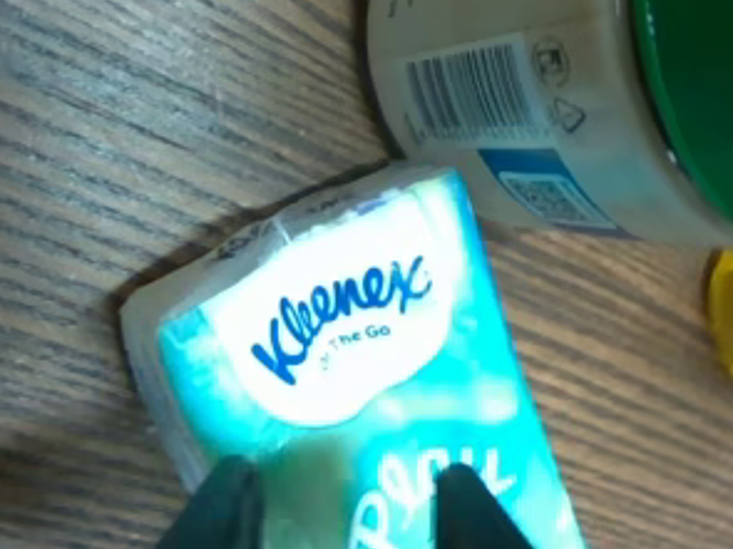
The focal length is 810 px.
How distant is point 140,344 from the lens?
0.362 ft

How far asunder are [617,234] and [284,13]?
6.3 cm

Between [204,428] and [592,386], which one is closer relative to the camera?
[204,428]

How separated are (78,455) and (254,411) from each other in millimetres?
36

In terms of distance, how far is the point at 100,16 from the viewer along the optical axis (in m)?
0.116

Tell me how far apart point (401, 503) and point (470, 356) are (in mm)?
22

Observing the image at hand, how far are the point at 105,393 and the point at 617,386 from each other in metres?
0.106

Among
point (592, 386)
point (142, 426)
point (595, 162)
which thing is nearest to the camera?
point (595, 162)

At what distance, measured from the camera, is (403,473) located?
0.363 ft

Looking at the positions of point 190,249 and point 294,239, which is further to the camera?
point 190,249

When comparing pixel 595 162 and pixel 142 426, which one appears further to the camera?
pixel 142 426

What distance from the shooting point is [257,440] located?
10.3cm

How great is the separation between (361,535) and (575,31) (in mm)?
69

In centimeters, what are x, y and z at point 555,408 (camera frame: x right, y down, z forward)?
(3.8, 2.7, 16.6)

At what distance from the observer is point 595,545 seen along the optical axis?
0.176 m

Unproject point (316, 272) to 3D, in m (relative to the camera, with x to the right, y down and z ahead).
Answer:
(-0.006, 0.000, 0.106)

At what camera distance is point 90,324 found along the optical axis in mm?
121

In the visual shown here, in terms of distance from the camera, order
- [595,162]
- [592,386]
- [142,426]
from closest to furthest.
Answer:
1. [595,162]
2. [142,426]
3. [592,386]

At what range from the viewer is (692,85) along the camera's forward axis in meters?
0.081

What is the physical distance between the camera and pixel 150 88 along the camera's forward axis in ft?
0.396

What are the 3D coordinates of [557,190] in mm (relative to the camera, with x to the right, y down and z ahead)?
(26, -12, 109)

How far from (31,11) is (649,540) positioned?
0.536 ft

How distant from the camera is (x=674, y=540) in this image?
0.187 m
